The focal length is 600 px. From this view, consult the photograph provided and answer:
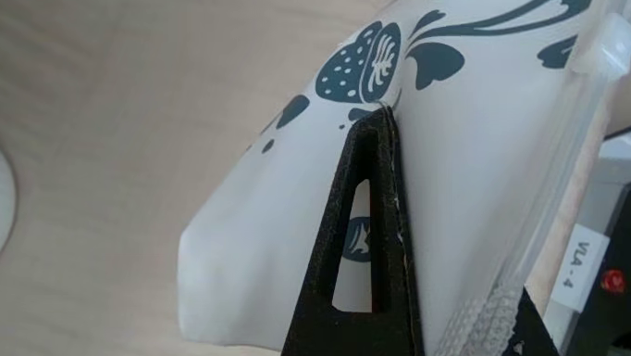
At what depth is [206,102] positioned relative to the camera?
309 millimetres

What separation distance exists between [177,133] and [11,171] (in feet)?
0.29

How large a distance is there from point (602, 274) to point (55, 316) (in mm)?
670

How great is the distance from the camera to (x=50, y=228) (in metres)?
0.31

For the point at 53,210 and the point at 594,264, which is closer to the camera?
the point at 53,210

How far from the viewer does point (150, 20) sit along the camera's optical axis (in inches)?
12.59

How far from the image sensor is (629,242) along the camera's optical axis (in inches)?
30.13

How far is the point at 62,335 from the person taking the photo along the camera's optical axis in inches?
11.75

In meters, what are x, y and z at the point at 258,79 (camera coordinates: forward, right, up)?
(0.307, -0.029, 0.050)

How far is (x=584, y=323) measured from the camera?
2.480 feet

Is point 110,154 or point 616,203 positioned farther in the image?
point 616,203

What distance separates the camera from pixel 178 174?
30.5cm

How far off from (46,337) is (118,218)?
6.5 centimetres

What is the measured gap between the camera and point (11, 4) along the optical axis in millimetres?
332

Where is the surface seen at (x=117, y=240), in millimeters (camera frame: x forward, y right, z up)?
(304, -98, -31)

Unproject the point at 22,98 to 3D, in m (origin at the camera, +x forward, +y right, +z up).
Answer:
(0.322, -0.154, 0.042)

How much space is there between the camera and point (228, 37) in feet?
1.03

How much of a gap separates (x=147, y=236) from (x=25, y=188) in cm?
7.0

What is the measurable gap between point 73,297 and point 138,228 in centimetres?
4.5

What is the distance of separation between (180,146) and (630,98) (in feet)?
3.12

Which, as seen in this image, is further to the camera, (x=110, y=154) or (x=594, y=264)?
(x=594, y=264)
